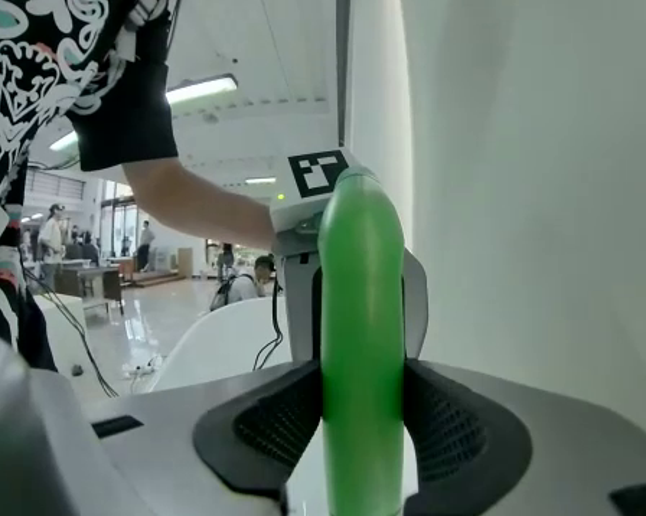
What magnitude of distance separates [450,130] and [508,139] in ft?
0.611

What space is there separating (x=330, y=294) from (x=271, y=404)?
51mm

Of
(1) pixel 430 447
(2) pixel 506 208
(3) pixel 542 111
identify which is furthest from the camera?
(2) pixel 506 208

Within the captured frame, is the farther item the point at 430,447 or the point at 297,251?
the point at 297,251

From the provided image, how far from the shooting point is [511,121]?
17.4 cm

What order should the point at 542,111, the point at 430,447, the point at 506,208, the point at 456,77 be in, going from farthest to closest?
1. the point at 456,77
2. the point at 506,208
3. the point at 542,111
4. the point at 430,447

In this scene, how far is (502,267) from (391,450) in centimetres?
25.0

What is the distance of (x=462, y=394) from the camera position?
2.36 inches

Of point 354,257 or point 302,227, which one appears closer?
point 354,257

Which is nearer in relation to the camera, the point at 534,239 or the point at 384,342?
the point at 384,342

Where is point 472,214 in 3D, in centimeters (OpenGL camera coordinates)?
(23.1, 7.0, -28.7)

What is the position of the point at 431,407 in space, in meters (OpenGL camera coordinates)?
(0.041, -0.061, -0.070)

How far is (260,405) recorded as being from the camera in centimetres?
6.6

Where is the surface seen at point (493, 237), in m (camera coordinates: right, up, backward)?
(0.225, 0.028, -0.234)

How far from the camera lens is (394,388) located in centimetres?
8.9

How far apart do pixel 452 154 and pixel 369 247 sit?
1.252 feet

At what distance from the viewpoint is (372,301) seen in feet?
0.306

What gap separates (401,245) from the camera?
0.099 meters

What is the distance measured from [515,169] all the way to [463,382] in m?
0.254

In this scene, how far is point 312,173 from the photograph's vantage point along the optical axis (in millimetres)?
190

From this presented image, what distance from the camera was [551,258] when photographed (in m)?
0.138

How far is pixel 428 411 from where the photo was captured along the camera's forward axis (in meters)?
0.072

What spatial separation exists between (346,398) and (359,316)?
0.039 metres
